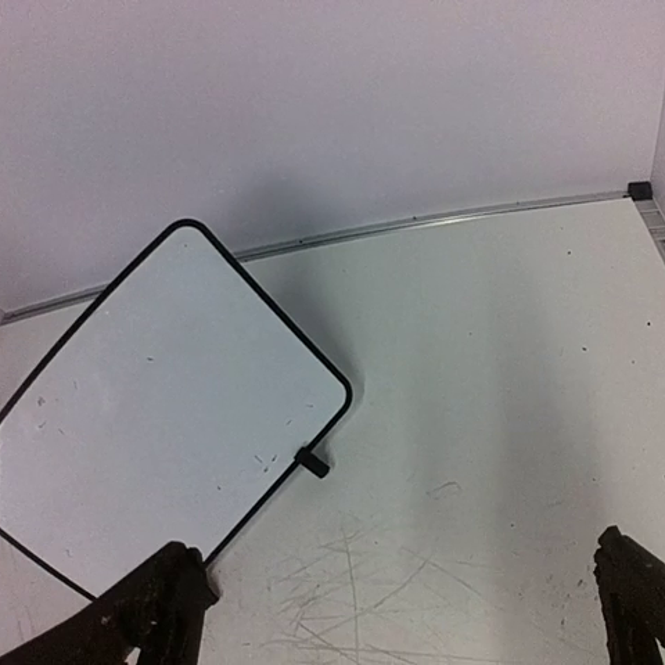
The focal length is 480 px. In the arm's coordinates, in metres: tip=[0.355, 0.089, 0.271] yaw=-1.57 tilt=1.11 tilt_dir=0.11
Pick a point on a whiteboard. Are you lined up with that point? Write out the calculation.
Whiteboard: at (171, 409)
Spot straight below the gripper: (479, 617)
Error right in the image: about -0.211 m
Error up in the image: about 0.139 m
Image right, in the arm's axes = (cos(yaw), sin(yaw)) = (cos(-1.57), sin(-1.57)) = (0.001, -1.000)
Image up, in the arm's axes = (-sin(yaw), cos(yaw)) = (1.000, 0.001)
Move = error right * image right + error up * image up = -0.211 * (0.001, -1.000) + 0.139 * (1.000, 0.001) = (0.139, 0.211) m
Goal = tip + move = (0.355, 0.089) + (0.139, 0.211) = (0.494, 0.300) m
Length of the move = sqrt(0.139^2 + 0.211^2) = 0.253 m
Lined up (within 0.02 m)? 0.253 >= 0.02, so no
